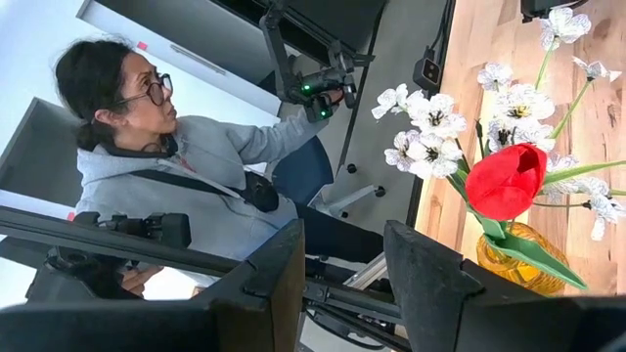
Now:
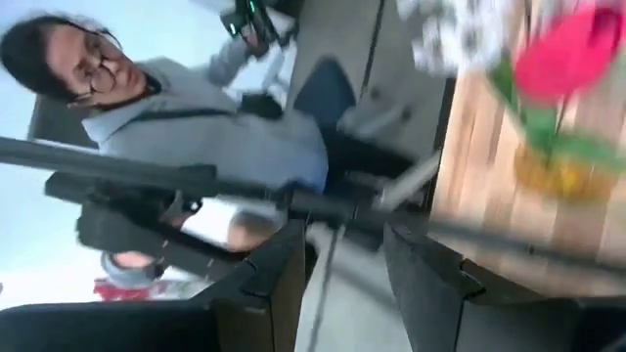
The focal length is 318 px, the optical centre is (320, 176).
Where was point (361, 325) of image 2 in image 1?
out of view
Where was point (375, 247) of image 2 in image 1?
[345, 332]
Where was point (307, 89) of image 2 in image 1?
[286, 161]
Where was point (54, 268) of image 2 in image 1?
out of view
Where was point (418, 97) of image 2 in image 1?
[391, 176]
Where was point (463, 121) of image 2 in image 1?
[431, 207]
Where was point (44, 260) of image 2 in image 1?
out of view
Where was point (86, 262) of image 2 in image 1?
hidden
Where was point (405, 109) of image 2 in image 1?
[379, 186]
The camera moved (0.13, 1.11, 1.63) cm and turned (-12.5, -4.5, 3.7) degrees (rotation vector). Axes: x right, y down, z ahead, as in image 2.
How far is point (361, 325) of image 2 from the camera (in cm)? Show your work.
Match in image 1: out of view, so can't triangulate
Depth by eye ≈ 184.7 cm
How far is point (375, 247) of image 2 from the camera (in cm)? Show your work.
Match in image 1: (345, 332)
Lens distortion: small
Without the rotation = (345, 332) rotated by (12.5, 4.5, -3.7) degrees = (375, 252)
Shift in y = 252 - 247 = 5 px, too small to triangulate
Depth by eye ≈ 62.3 cm
